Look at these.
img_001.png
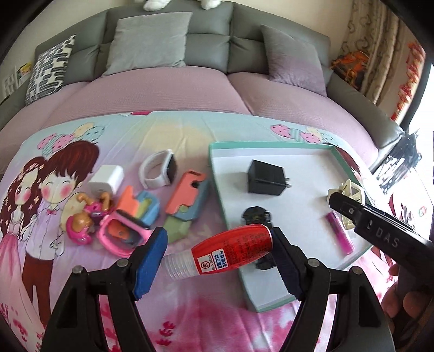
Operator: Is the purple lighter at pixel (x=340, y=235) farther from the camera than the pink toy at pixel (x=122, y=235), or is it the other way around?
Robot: the purple lighter
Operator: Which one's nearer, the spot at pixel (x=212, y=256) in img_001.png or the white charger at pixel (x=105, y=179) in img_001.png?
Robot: the spot at pixel (x=212, y=256) in img_001.png
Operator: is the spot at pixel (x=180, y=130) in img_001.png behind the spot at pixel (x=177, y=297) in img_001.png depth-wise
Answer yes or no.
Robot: yes
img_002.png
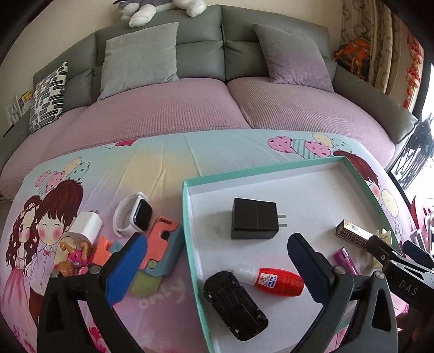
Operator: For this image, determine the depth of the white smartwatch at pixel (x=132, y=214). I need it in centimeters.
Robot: 18 centimeters
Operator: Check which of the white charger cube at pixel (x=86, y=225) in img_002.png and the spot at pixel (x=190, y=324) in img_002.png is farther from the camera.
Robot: the white charger cube at pixel (x=86, y=225) in img_002.png
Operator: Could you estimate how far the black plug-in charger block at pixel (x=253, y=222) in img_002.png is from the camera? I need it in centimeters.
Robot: 17 centimeters
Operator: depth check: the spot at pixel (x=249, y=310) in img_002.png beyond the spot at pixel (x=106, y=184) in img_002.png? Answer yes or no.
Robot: no
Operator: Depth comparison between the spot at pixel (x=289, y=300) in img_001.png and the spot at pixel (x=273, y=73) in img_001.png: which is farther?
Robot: the spot at pixel (x=273, y=73) in img_001.png
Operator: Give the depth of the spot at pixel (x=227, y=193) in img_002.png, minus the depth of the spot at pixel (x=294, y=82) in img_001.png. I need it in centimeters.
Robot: -45 centimeters
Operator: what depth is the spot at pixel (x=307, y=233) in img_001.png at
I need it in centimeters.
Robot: 21 centimeters
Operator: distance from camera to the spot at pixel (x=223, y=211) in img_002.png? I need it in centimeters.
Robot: 21 centimeters
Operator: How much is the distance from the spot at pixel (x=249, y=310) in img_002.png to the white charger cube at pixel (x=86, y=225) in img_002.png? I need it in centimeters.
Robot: 22 centimeters
